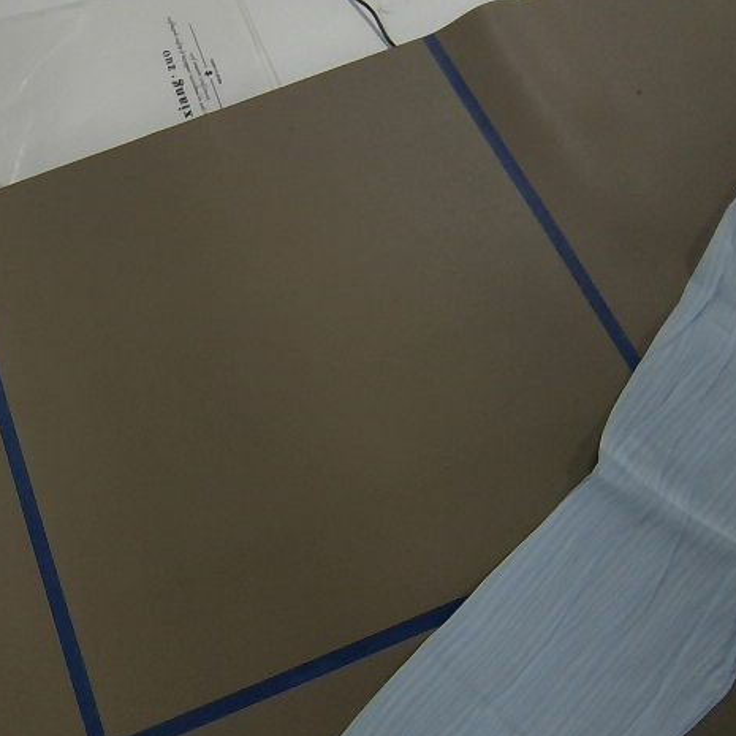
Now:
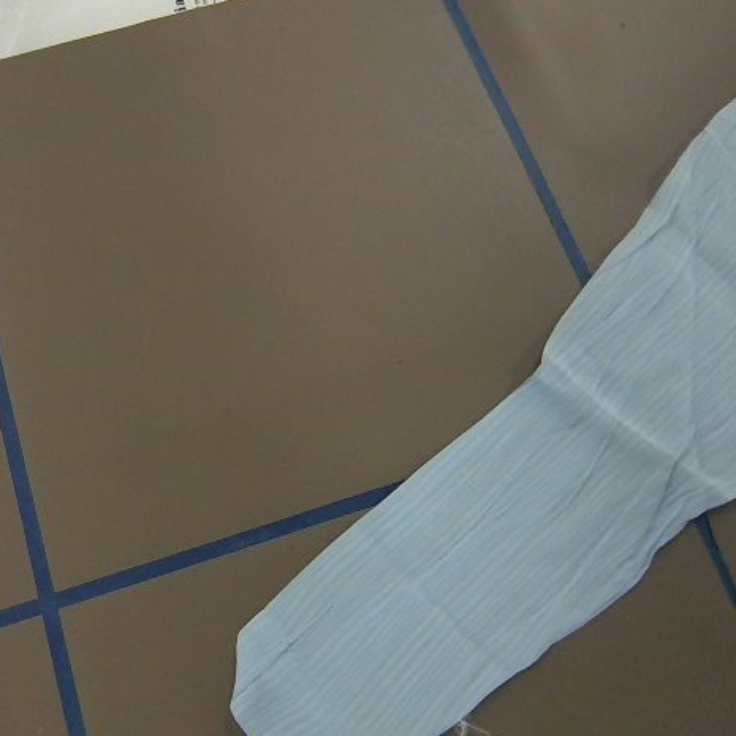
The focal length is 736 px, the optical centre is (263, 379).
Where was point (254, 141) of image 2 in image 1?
[276, 245]
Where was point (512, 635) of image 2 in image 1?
out of view
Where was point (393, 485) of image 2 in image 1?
[455, 602]
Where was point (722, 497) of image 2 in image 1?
out of view
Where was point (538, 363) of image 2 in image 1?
[596, 458]
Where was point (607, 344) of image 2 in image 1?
[665, 431]
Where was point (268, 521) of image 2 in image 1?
[326, 652]
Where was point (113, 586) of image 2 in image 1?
[168, 735]
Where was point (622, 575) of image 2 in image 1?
[711, 684]
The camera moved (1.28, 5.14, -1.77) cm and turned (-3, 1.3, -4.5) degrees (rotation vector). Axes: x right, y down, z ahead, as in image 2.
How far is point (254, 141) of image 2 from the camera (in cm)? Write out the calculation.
Match in image 1: (276, 245)
Lens distortion: small
With the camera's turn undone = (276, 245) rotated by (3, -1.3, 4.5) degrees = (271, 206)
Parallax in y = 206 - 141 = 65 px
Pixels from centre = 206 - 379 = -173 px
Depth = (focal length * move down - pixels from centre * move ahead) / parallax = (736 * 5.14 - (-173) * (-1.77)) / 65 = (3783.04 - 306.21) / 65 = 3476.83 / 65 = 53.5 cm
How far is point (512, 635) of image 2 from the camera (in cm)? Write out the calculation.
Match in image 1: out of view, so can't triangulate
Depth ≈ 44.0 cm
